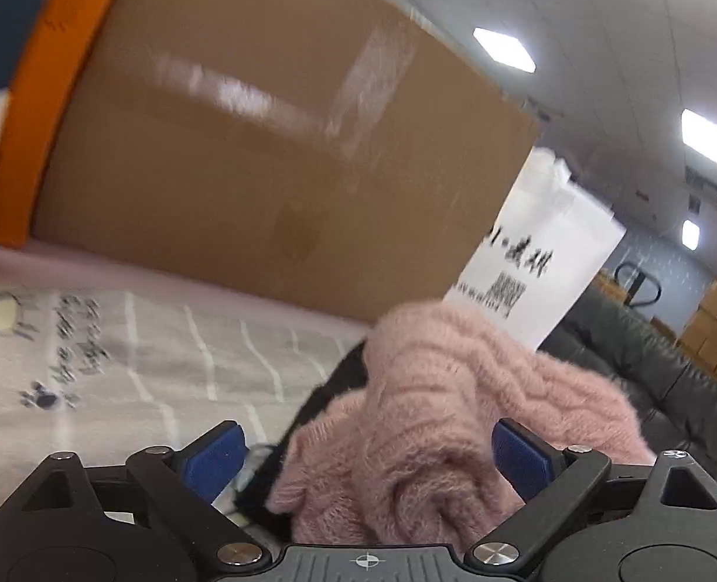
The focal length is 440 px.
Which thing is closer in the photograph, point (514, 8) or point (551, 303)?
point (551, 303)

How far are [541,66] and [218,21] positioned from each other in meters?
4.541

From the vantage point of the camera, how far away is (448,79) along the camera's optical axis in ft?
1.103

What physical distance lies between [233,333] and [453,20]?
15.624ft

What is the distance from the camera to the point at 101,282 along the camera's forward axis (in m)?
0.246

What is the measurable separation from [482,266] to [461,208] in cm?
16.9

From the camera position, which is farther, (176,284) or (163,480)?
(176,284)

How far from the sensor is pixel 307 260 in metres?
0.375

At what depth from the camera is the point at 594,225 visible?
20.04 inches

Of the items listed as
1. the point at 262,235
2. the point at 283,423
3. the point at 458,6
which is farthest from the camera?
the point at 458,6

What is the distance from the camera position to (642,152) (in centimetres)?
400.7

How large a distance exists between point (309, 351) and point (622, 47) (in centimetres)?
344.7

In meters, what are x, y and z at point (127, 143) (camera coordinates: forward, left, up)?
(0.253, 0.155, 0.101)

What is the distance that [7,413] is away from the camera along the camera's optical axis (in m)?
0.116

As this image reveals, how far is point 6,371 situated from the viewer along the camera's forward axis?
5.66 inches

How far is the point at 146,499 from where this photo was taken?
0.074m

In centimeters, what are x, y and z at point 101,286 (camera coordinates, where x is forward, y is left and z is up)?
(24.2, 16.2, 0.5)

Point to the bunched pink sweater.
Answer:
(461, 413)
